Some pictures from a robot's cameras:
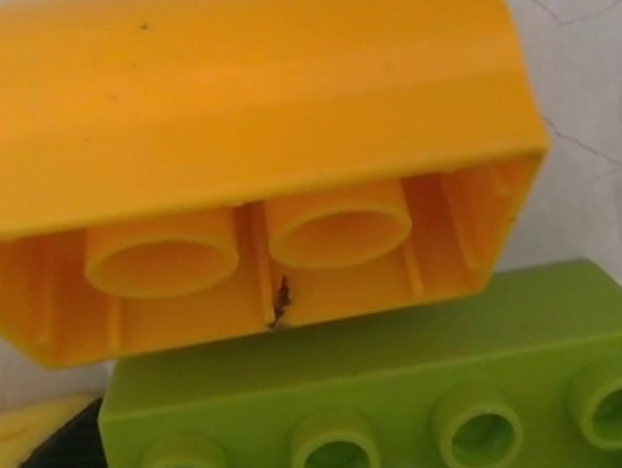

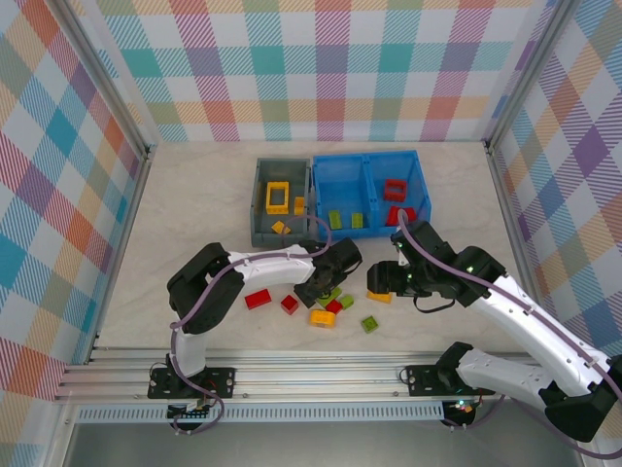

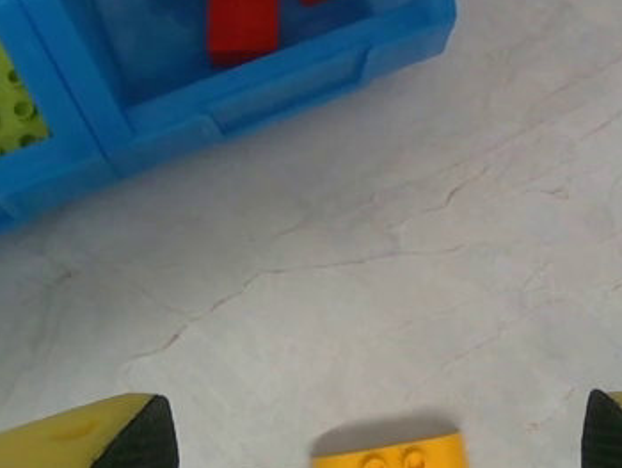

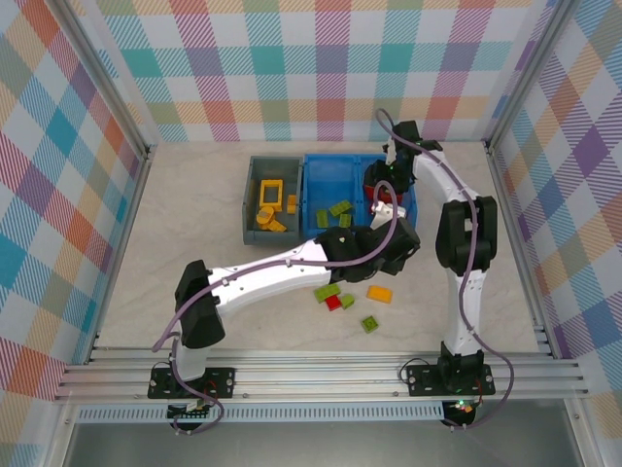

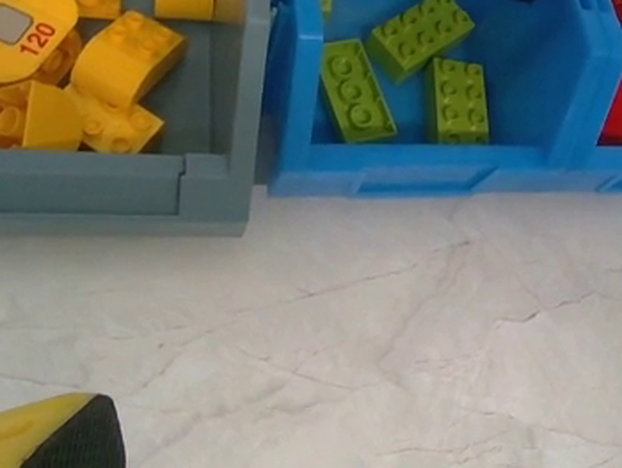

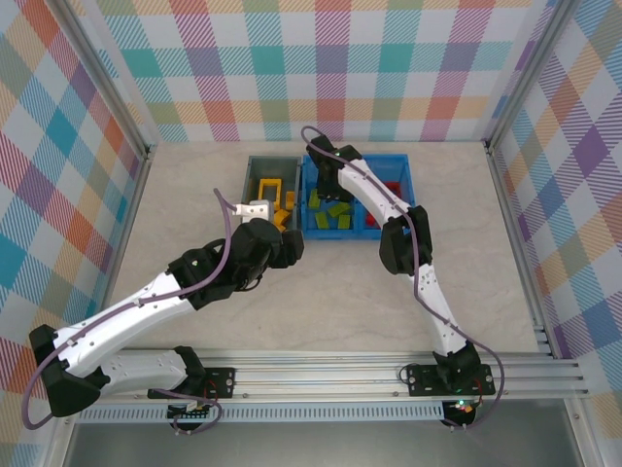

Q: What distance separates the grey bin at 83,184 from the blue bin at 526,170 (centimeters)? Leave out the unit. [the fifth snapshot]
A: 21.2
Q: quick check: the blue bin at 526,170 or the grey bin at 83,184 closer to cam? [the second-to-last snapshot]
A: grey bin
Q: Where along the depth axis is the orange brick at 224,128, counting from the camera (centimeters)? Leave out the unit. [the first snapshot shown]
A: 5.3
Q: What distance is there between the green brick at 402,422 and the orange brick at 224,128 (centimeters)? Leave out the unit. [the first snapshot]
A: 4.4
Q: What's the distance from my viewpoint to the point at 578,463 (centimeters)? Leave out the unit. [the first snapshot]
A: 8.5
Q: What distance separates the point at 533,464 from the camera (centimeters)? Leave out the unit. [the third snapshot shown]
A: 29.4
